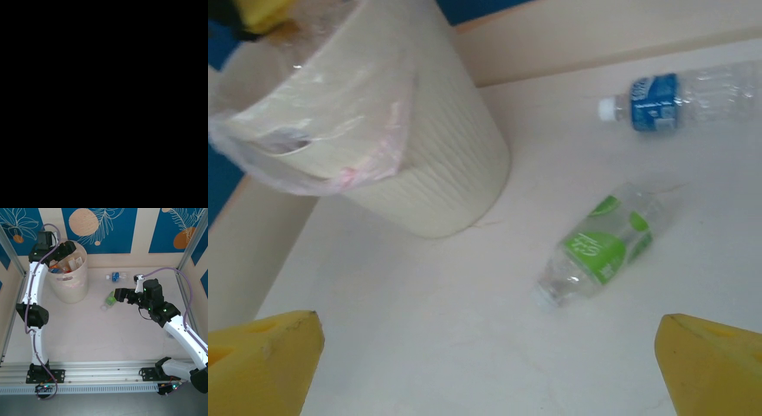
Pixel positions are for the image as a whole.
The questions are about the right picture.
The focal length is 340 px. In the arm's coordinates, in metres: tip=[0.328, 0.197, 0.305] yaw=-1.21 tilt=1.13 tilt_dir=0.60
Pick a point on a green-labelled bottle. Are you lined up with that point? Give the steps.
Green-labelled bottle: at (602, 244)
Spot straight below the gripper: (633, 408)
Offset right in the image ≈ 0.010 m (measured parallel to the ground, though from here the point appears left of the landing spot)
Offset up in the image ≈ 0.136 m
Image right, in the arm's axes = (cos(yaw), sin(yaw)) = (cos(-1.21), sin(-1.21)) = (0.353, -0.936)
Image up, in the arm's axes = (-sin(yaw), cos(yaw)) = (0.936, 0.353)
Move = offset right * image right + offset up * image up = 0.010 * (0.353, -0.936) + 0.136 * (0.936, 0.353) = (0.131, 0.039) m
New position = tip + move = (0.328, 0.197) + (0.131, 0.039) = (0.459, 0.236) m
Length of the move = sqrt(0.131^2 + 0.039^2) = 0.137 m
Lined up (within 0.02 m)? 0.137 >= 0.02, so no
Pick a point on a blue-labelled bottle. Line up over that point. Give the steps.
Blue-labelled bottle: at (675, 97)
Spot straight below the gripper: (633, 408)
Offset right in the image ≈ 0.121 m
Offset up in the image ≈ 0.291 m
Image right, in the arm's axes = (cos(yaw), sin(yaw)) = (cos(-1.21), sin(-1.21)) = (0.353, -0.936)
Image up, in the arm's axes = (-sin(yaw), cos(yaw)) = (0.936, 0.353)
Move = offset right * image right + offset up * image up = 0.121 * (0.353, -0.936) + 0.291 * (0.936, 0.353) = (0.315, -0.011) m
New position = tip + move = (0.328, 0.197) + (0.315, -0.011) = (0.643, 0.186) m
Length of the move = sqrt(0.315^2 + (-0.011)^2) = 0.315 m
Already lined up (within 0.02 m)? 0.315 >= 0.02, so no
